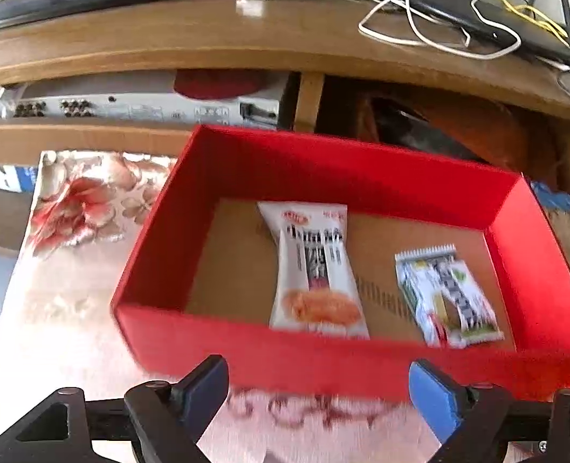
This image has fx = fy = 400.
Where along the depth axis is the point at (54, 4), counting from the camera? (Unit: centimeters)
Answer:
Roughly 42.2 cm from the viewpoint.
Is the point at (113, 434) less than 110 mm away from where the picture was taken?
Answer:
yep
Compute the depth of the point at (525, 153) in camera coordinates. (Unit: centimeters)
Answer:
The depth is 44.3 cm.
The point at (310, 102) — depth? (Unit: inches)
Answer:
Estimated at 14.1 in.
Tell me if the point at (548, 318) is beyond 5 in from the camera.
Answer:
yep
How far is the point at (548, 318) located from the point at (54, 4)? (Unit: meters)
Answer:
It's about 0.659 m.
